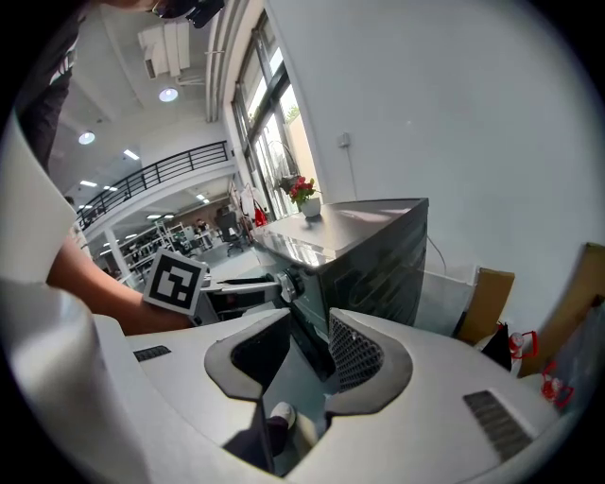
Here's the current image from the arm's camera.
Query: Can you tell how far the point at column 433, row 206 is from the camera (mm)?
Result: 580 millimeters
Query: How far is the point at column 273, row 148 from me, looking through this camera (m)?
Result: 2.36 meters
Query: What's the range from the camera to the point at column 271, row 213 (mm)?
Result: 3706 millimeters
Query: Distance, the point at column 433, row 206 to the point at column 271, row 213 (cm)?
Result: 356 centimeters
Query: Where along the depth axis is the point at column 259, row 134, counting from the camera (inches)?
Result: 102 inches
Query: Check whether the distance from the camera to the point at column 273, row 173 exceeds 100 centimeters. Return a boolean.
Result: true
